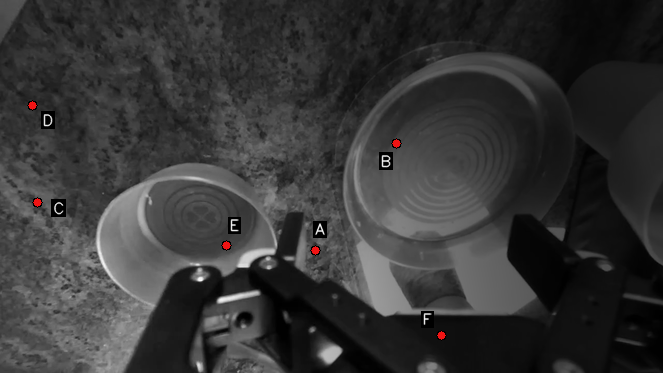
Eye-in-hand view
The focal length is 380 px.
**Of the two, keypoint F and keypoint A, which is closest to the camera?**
keypoint F

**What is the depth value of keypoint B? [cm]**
29.4 cm

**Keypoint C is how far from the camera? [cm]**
28.3 cm

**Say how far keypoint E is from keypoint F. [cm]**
26.0 cm

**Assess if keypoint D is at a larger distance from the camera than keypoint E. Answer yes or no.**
no

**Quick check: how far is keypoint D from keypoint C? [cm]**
7.7 cm

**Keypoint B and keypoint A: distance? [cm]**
12.1 cm

